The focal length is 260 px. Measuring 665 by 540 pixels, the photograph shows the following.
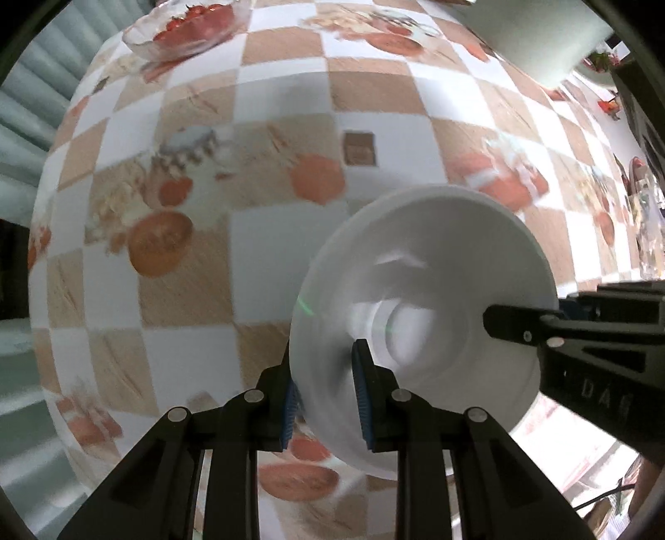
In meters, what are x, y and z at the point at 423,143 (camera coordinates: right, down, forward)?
(0.063, -0.091, 0.139)

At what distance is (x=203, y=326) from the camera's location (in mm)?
131

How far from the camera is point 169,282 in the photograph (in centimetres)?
13.1

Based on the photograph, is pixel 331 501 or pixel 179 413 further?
pixel 331 501

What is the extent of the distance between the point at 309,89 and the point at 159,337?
7.44 inches

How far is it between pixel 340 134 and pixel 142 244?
142 mm

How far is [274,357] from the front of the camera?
0.432 feet

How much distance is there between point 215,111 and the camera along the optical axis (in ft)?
0.447

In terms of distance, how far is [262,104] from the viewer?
5.41 inches

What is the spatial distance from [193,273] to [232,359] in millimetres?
53

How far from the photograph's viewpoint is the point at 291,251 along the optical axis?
0.134 meters

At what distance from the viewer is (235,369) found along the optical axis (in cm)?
13.1

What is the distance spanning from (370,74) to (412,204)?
130 mm

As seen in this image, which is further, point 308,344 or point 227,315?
point 227,315

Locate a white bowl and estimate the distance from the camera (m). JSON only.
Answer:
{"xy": [437, 270], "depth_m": 0.127}

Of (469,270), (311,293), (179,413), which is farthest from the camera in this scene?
(469,270)

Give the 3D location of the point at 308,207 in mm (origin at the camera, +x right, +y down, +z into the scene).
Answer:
(-10, -41, 135)

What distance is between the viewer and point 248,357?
131mm

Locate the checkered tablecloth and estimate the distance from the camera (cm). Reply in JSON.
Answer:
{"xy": [270, 104], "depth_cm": 13.7}
